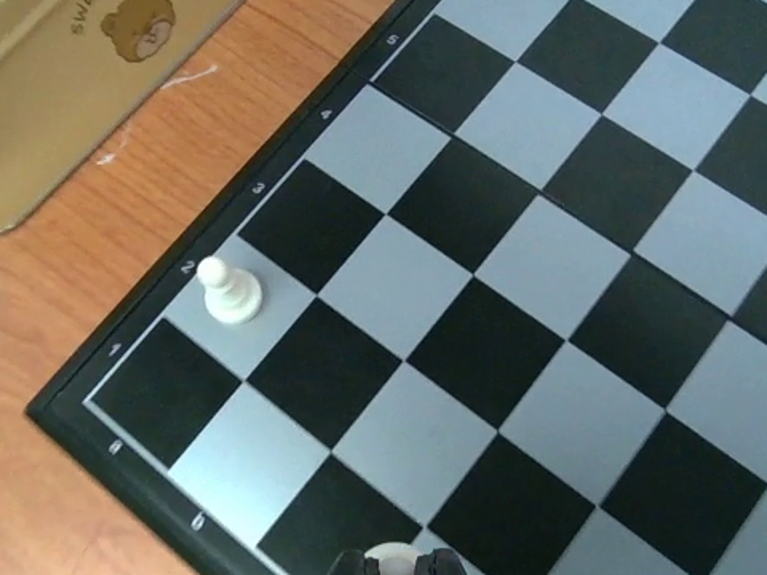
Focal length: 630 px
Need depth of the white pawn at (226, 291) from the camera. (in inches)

Roughly 7 in.

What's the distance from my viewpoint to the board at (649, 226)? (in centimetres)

Roughly 18 cm.

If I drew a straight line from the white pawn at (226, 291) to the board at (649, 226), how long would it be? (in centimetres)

Roughly 12 cm.

